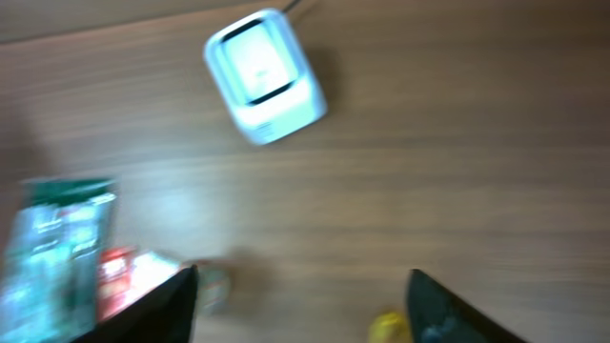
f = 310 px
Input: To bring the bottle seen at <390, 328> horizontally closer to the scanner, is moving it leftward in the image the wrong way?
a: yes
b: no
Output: b: no
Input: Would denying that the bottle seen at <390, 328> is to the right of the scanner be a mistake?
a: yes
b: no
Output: a: yes
